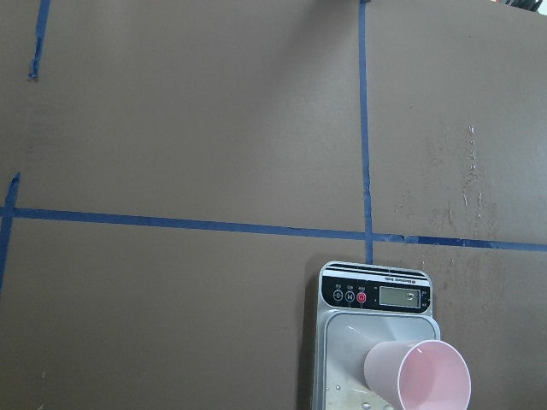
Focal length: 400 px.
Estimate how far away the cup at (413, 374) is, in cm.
38.5
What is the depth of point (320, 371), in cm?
42.4
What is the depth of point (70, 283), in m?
0.401
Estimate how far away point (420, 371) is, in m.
0.413
